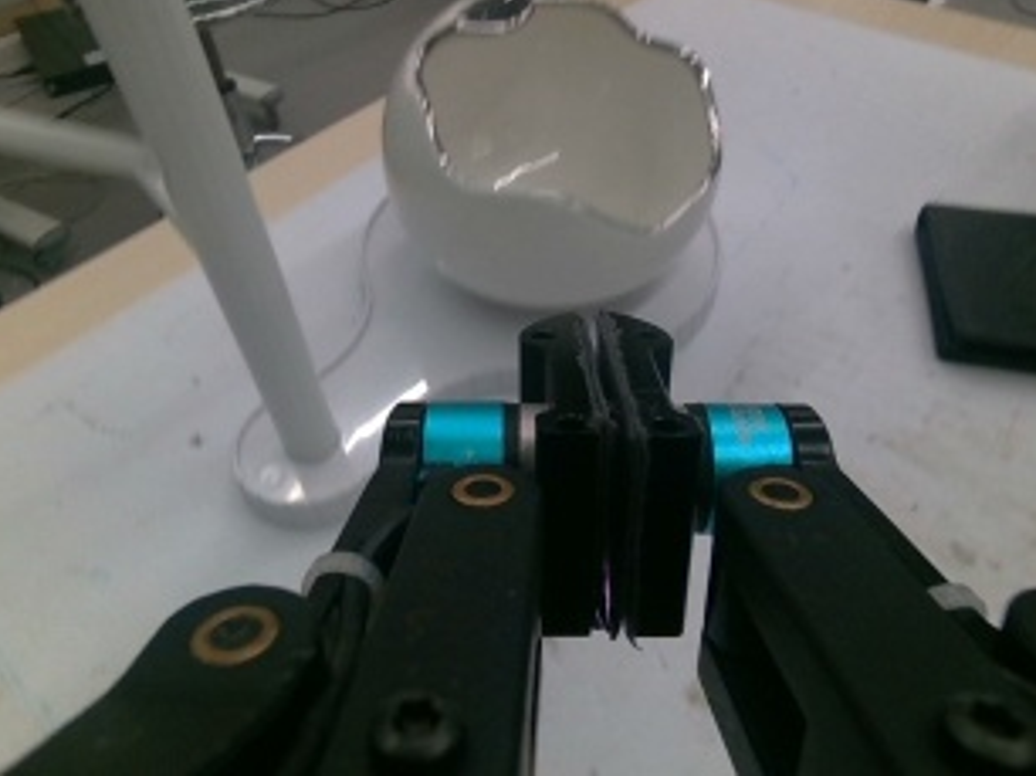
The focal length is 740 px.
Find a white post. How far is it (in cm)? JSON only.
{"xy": [137, 5], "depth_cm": 14.5}
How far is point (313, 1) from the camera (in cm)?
207.6
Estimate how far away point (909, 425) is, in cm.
28.7
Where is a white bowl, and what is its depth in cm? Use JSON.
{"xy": [553, 120], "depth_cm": 32.9}
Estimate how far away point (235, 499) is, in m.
0.269
